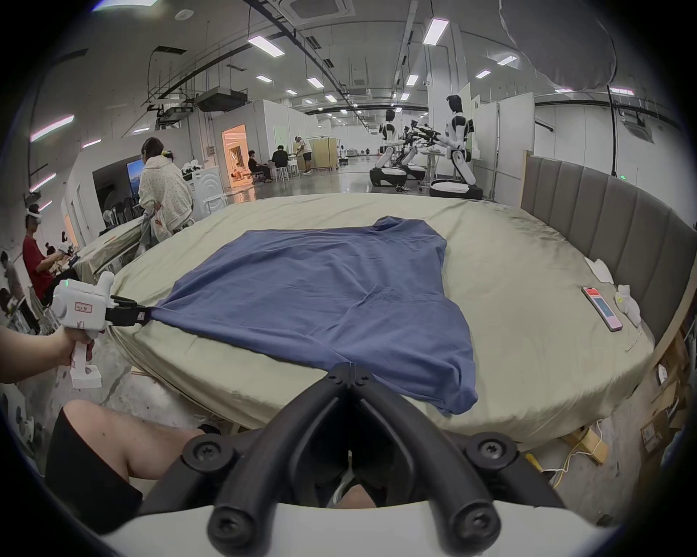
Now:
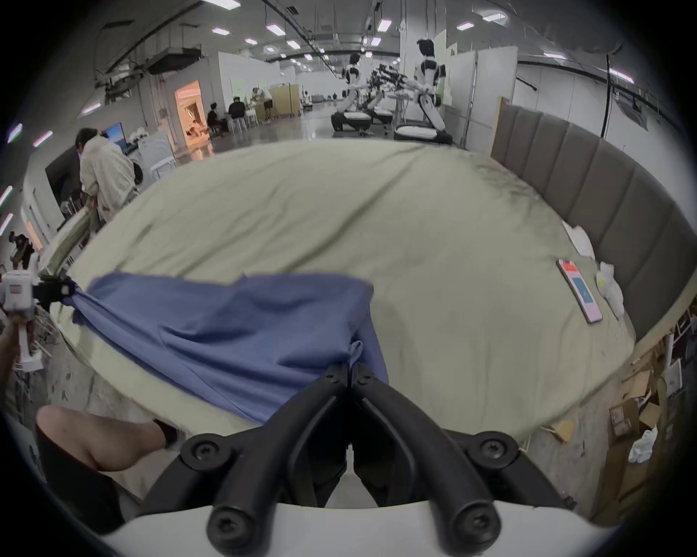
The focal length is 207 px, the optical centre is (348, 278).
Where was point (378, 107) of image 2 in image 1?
[411, 163]
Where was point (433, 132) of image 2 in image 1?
[466, 186]
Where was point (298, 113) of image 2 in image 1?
[336, 167]
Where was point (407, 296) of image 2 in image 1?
[483, 311]
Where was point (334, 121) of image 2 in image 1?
[373, 176]
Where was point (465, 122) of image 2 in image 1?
[492, 175]
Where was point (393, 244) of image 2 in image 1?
[465, 278]
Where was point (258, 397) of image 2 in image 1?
[407, 369]
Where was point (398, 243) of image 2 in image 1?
[468, 278]
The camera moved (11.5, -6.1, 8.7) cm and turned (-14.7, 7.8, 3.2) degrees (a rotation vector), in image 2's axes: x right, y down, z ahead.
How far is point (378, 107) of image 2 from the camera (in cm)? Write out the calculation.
Same point in image 1: (411, 163)
Lens distortion: too large to triangulate
Depth ~ 388.3 cm
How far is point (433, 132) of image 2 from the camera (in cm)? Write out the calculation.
Same point in image 1: (466, 186)
Lens distortion: too large to triangulate
Depth ~ 191.8 cm
